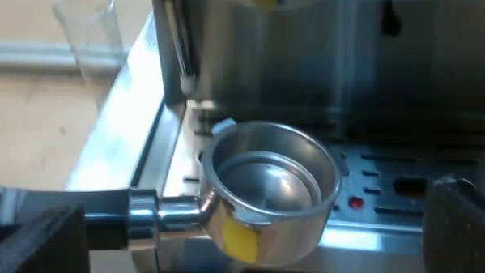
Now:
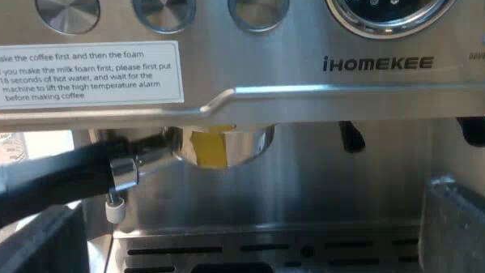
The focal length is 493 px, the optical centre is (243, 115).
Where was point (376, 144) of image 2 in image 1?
[427, 38]
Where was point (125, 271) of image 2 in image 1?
[195, 133]
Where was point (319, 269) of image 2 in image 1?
[359, 146]
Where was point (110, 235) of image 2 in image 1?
[184, 102]
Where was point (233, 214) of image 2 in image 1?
[289, 95]
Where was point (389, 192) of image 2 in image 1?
[436, 86]
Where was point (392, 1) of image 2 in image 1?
out of view
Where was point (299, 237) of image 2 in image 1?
[345, 120]
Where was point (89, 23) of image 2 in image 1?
out of view
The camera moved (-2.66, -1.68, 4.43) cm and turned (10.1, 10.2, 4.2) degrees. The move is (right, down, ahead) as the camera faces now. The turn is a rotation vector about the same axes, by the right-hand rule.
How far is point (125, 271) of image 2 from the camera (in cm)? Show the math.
Same point in image 1: (195, 133)
Lens distortion: small
Without the rotation = (195, 133) rotated by (-10.1, -10.2, -4.2) degrees = (106, 231)
Disparity in y = 231 - 271 = -40 px
Pixels from centre = 231 - 115 = 116 px
Depth = (focal length · move down - pixels from centre · move ahead) / disparity = (493 · (-1.68) - 116 · 4.43) / (-40) = (-828.24 - 513.88) / (-40) = -1342.12 / (-40) = 33.6 cm
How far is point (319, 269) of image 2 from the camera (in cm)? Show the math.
Same point in image 1: (359, 146)
Lens distortion: small
Without the rotation = (359, 146) rotated by (-10.1, -10.2, -4.2) degrees = (276, 228)
Disparity in x = 276 - 319 = -43 px
Pixels from centre = 276 - 243 = 33 px
Depth = (focal length · move right - pixels from centre · move ahead) / disparity = (493 · (-2.66) - 33 · 4.43) / (-43) = (-1311.38 - 146.19) / (-43) = -1457.57 / (-43) = 33.9 cm
